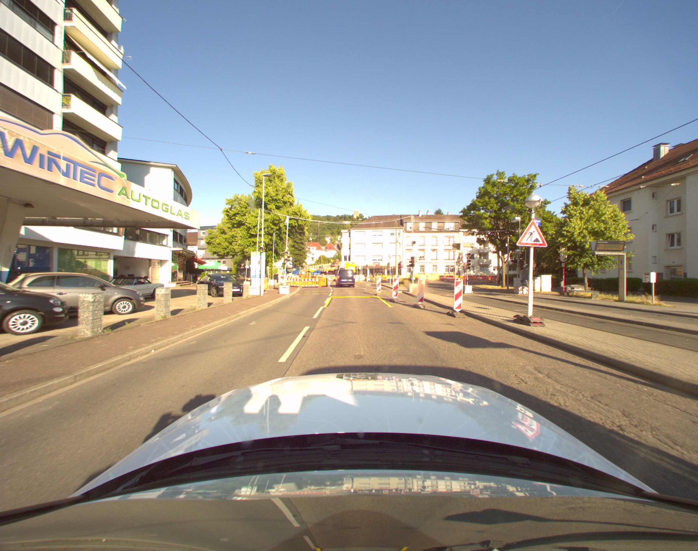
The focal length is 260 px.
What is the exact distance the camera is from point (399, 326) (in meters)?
7.50

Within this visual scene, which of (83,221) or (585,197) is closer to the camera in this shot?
(83,221)

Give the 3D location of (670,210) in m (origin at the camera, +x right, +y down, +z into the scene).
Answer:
(27.85, -5.54, 22.99)

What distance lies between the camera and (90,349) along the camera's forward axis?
520 centimetres

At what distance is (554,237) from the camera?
59.7 ft

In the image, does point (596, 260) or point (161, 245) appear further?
point (161, 245)

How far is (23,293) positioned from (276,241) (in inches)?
944

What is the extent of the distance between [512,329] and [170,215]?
41.5 feet

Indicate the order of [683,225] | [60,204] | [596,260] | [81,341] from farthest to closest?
[683,225] > [596,260] > [60,204] > [81,341]

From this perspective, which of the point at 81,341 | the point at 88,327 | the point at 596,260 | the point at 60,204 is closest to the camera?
the point at 81,341

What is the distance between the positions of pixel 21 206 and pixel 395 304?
47.8 ft

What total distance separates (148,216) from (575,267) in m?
25.8

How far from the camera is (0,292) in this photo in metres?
6.00

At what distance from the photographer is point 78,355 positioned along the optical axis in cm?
480

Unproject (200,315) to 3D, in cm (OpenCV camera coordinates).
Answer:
(-551, 148, 938)

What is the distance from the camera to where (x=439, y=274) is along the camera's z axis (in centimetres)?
6145

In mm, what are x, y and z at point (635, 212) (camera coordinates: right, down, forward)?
(26941, -5847, 24967)

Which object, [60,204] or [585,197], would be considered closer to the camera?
[60,204]

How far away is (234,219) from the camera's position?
94.4 ft

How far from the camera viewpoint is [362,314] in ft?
31.3

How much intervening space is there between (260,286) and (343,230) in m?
48.3

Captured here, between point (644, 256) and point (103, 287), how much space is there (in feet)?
127

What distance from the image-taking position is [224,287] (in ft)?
51.8
